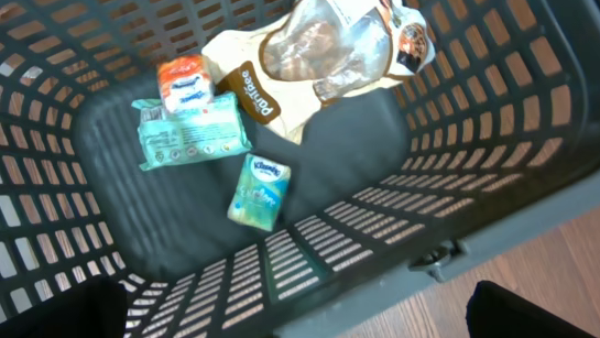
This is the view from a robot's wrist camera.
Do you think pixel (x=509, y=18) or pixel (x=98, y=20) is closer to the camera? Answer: pixel (x=509, y=18)
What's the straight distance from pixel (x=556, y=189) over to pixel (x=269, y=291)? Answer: approximately 0.174m
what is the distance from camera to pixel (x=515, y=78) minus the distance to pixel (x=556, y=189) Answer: approximately 0.077m
